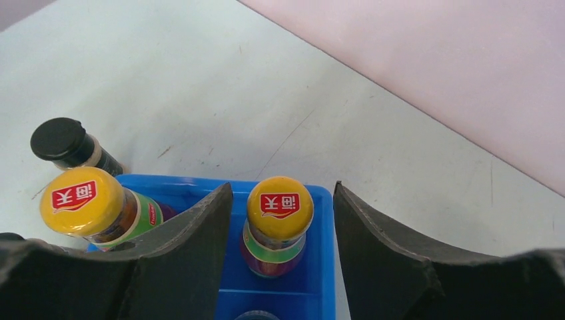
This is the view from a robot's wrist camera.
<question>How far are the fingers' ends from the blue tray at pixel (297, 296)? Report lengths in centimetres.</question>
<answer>14.2 centimetres</answer>
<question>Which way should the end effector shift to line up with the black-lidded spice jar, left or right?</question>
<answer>left</answer>
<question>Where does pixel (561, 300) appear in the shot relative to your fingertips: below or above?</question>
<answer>below</answer>
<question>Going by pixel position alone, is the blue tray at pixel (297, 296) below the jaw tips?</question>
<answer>yes</answer>
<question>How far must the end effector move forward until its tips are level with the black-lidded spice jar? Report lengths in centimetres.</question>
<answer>8.1 centimetres</answer>
